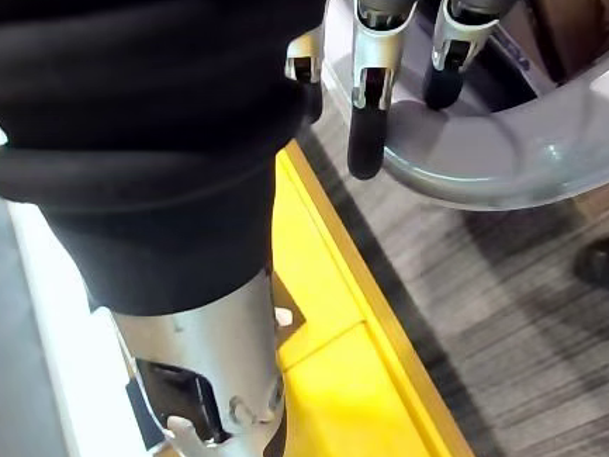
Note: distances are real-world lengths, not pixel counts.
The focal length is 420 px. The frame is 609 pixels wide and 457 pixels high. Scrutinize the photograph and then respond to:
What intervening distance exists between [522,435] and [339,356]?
0.301m

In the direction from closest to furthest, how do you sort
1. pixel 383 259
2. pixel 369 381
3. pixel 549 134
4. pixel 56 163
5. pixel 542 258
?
pixel 56 163 → pixel 549 134 → pixel 369 381 → pixel 542 258 → pixel 383 259

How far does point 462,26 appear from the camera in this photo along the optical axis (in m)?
0.110

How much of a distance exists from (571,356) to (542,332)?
4.3 cm

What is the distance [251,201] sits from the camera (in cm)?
6.6

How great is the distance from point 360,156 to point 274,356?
73mm

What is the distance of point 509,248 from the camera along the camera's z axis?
590 millimetres

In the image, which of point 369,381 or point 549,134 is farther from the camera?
point 369,381

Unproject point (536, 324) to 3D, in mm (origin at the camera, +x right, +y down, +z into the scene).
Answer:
(315, 130, 569)

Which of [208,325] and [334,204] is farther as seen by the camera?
[334,204]

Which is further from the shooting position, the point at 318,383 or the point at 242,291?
the point at 318,383

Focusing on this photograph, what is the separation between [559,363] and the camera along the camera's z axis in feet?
1.809

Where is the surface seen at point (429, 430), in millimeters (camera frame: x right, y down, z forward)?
(146, 235, 493)

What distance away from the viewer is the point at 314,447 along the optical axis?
1.622 feet

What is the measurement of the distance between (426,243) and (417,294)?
3.21 inches

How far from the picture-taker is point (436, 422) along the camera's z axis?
20.28 inches

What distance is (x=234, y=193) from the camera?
6.3 cm

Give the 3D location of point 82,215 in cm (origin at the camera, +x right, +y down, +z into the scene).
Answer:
(-3.0, -0.2, 6.0)

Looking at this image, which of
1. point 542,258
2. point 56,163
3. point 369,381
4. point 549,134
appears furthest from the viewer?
point 542,258

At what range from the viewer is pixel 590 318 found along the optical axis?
53.3cm

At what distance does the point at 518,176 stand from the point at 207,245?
8.5 cm

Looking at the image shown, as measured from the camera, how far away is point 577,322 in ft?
1.774

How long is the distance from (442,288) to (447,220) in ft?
0.346
